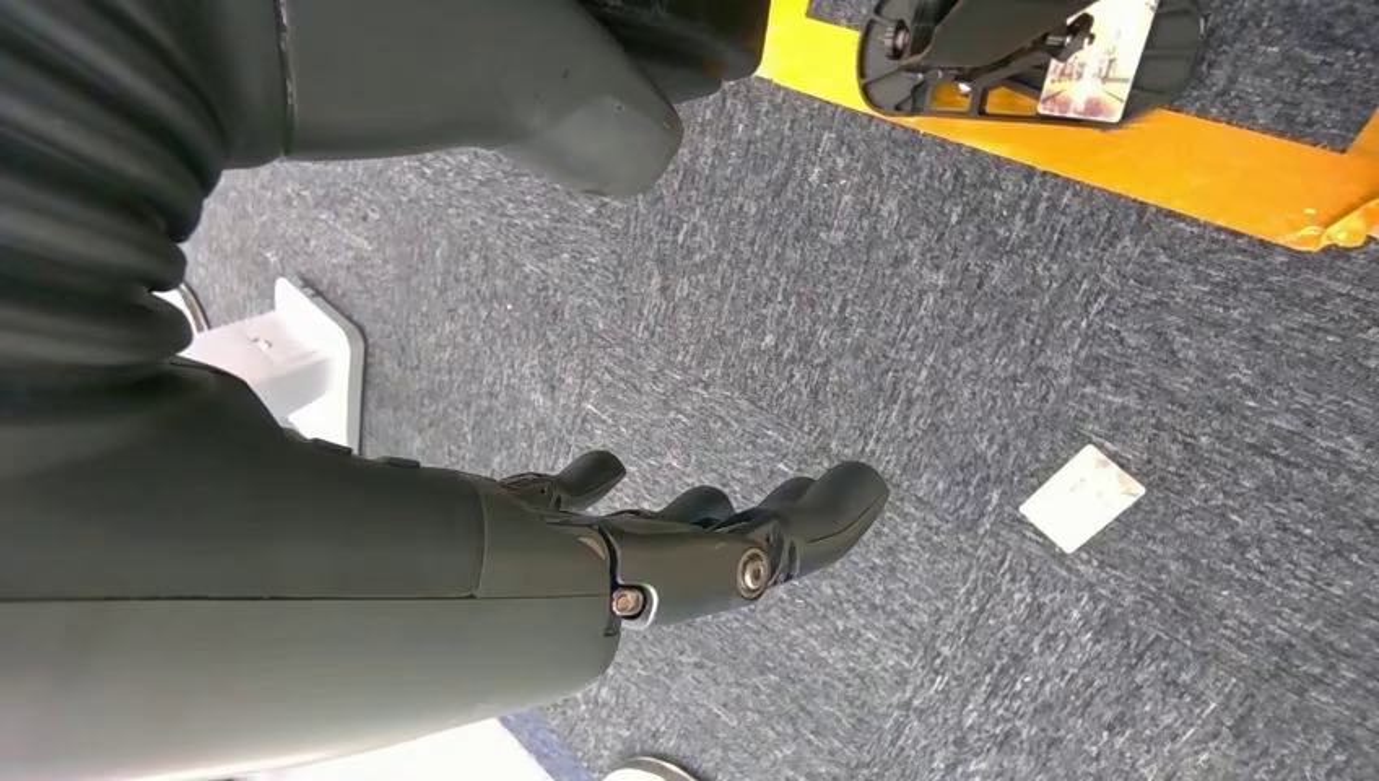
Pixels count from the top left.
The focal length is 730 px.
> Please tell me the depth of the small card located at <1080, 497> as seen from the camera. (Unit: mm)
approx. 562 mm
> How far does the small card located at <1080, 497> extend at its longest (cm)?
approx. 7.9 cm
